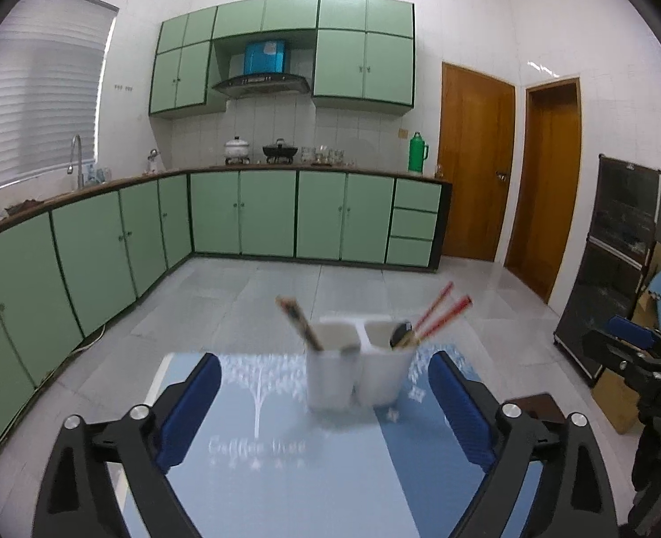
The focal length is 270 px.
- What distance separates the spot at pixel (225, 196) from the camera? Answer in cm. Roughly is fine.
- approx. 204 cm
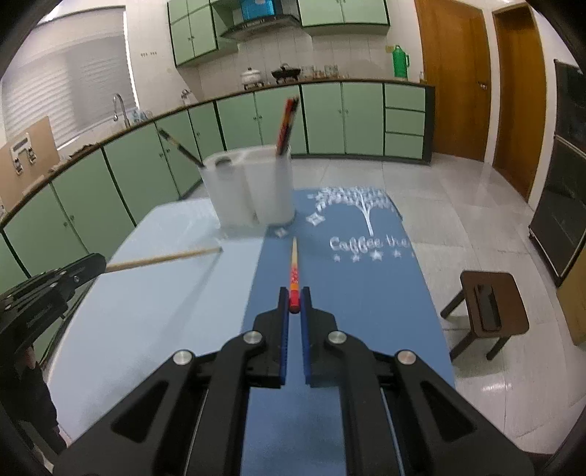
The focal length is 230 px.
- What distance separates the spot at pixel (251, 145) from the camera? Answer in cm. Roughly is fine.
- approx. 220 cm
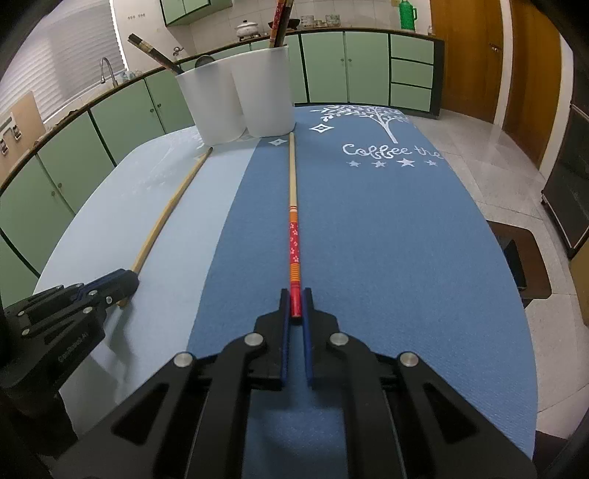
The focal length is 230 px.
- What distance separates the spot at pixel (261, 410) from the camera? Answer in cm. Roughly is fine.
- approx. 9 cm
